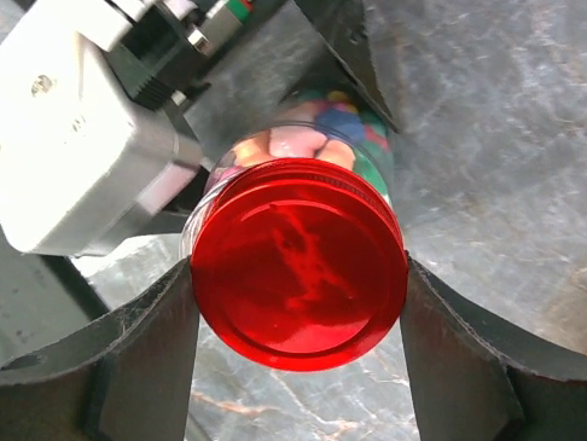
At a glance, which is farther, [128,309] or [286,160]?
[286,160]

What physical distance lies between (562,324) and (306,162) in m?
0.23

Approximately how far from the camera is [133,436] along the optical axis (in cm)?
8.9

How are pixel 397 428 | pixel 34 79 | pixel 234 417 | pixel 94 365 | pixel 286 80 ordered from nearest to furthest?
1. pixel 94 365
2. pixel 34 79
3. pixel 286 80
4. pixel 397 428
5. pixel 234 417

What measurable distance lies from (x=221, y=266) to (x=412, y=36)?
16.0 centimetres

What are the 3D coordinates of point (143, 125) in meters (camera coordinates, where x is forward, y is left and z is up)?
(0.094, 0.030, 0.019)

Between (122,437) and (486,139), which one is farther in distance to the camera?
(486,139)

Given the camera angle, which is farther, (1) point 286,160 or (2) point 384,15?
(2) point 384,15

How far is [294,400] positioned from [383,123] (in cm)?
21.4

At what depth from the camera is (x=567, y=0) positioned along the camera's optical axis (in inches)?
8.22

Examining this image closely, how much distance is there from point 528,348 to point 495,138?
0.595 feet

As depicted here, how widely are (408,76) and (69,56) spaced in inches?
7.18

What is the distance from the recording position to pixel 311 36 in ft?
0.78

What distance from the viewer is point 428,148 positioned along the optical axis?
250 mm

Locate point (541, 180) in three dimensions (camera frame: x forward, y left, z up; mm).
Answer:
(245, -132, 21)

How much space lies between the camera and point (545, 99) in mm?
228

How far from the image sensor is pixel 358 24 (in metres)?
0.17

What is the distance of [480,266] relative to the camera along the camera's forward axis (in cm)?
27.2

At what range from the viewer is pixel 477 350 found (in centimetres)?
8.4

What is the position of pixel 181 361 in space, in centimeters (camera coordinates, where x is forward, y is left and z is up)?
(12.2, 2.8, -3.6)

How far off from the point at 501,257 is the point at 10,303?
34.4cm

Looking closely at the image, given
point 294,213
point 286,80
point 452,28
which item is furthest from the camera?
point 286,80

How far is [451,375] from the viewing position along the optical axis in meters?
0.10
